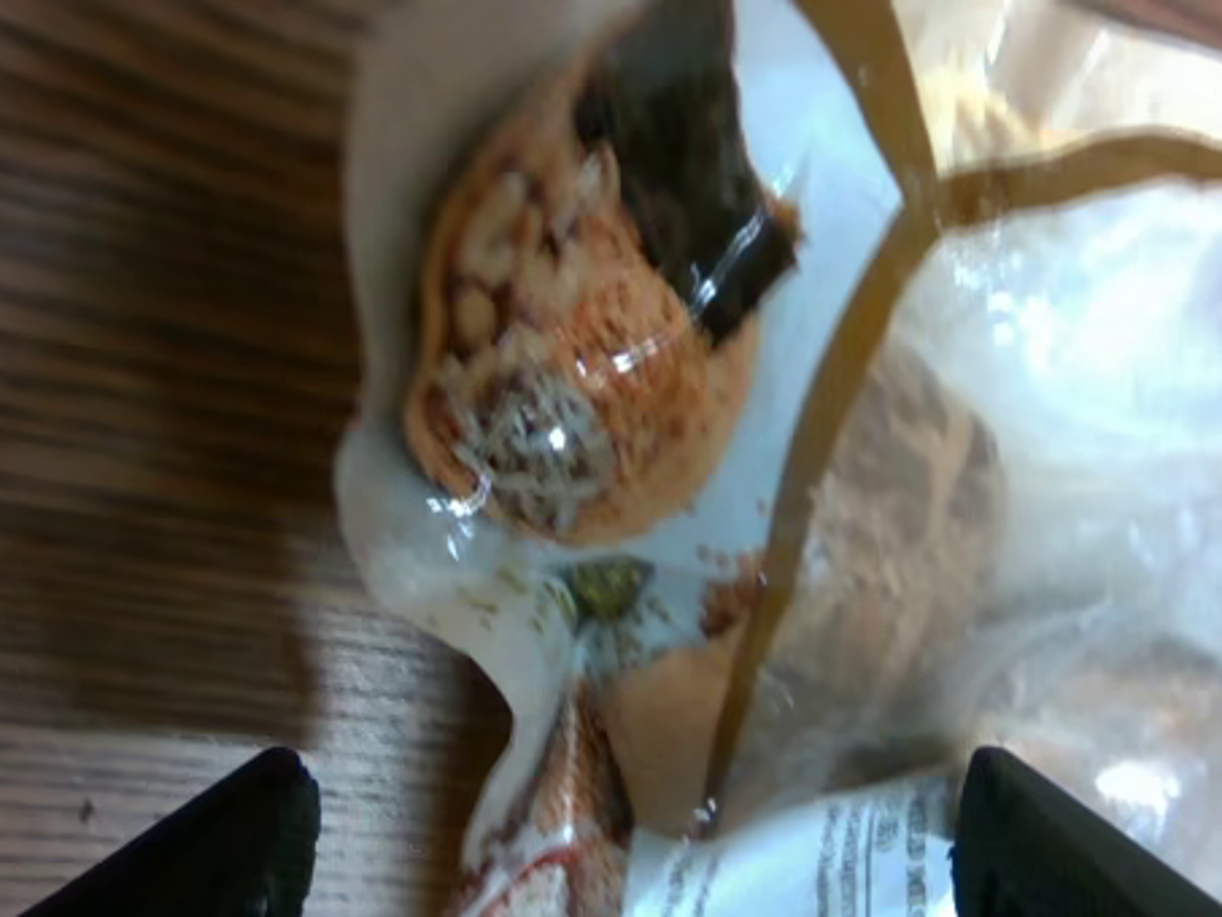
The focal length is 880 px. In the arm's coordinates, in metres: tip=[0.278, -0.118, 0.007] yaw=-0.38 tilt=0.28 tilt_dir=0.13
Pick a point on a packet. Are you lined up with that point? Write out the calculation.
Packet: pixel (964, 500)
Going straight down, the gripper lands at: (614, 797)
Gap right in the image ≈ 0.038 m
Gap up in the image ≈ 0.032 m
Image right, in the arm's axes = (cos(yaw), sin(yaw)) = (cos(-0.38), sin(-0.38)) = (0.929, -0.371)
Image up, in the arm's axes = (-sin(yaw), cos(yaw)) = (0.371, 0.929)
Move = gap right * image right + gap up * image up = 0.038 * (0.929, -0.371) + 0.032 * (0.371, 0.929) = (0.047, 0.016) m
New position = tip + move = (0.278, -0.118) + (0.047, 0.016) = (0.325, -0.102) m
Distance to move = sqrt(0.047^2 + 0.016^2) = 0.050 m
Lined up (within 0.02 m)? 0.050 >= 0.02, so no
